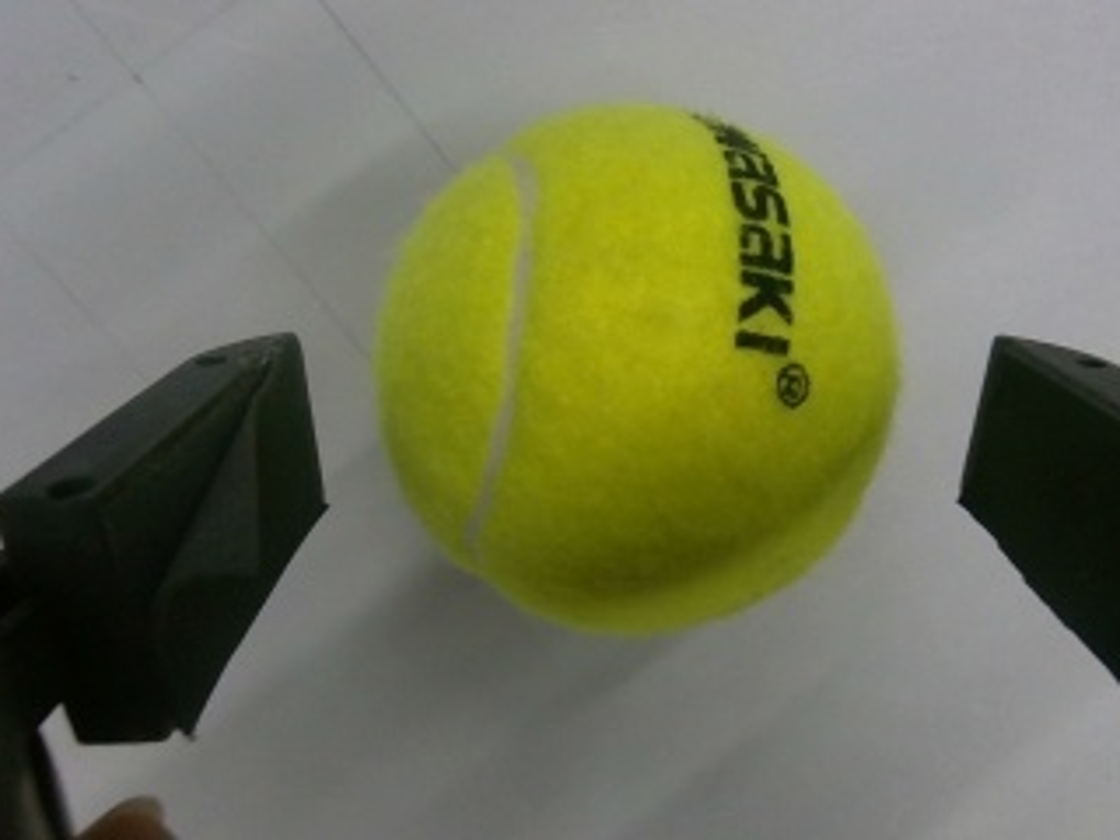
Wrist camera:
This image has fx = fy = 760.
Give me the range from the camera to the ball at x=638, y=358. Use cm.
~7.2 cm

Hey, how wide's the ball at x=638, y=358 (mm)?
~58 mm

